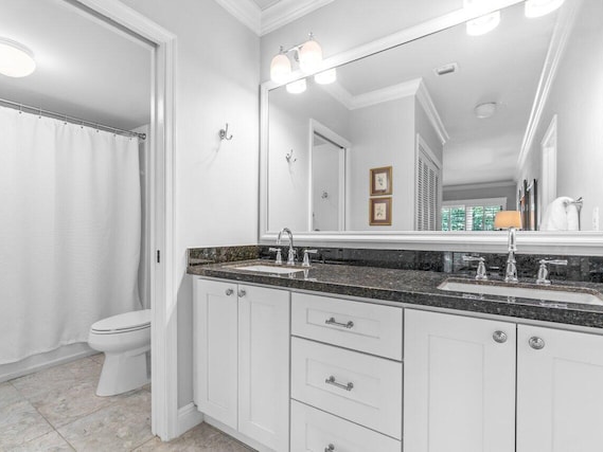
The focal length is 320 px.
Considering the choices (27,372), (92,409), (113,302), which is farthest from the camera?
(113,302)

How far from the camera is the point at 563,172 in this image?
1336 millimetres

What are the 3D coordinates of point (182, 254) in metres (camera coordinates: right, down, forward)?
(-0.62, 0.15, 1.69)

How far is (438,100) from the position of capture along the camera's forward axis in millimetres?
1624

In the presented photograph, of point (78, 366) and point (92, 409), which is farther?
point (78, 366)

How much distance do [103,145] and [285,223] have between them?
1959 millimetres

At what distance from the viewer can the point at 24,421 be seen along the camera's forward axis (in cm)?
175

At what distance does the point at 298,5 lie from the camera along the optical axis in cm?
198

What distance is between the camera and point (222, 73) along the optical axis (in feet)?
6.29

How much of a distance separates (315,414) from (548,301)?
896mm

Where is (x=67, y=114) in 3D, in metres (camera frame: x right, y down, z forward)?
(-2.15, -1.02, 2.93)

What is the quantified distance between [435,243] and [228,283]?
1.03m

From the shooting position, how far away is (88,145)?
9.06 ft

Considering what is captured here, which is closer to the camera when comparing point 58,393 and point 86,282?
point 58,393

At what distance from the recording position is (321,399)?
4.08 feet

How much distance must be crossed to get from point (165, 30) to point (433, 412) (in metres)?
2.00

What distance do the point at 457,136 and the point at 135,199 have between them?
2756mm

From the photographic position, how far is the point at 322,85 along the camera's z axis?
6.49 ft

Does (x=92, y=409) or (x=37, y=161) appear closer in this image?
(x=92, y=409)

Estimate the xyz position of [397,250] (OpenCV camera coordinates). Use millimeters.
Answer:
(504, 127, 1697)

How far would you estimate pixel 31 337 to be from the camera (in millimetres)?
2376

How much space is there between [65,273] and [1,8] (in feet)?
5.97

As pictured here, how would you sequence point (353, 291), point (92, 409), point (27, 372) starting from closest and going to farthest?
point (353, 291), point (92, 409), point (27, 372)
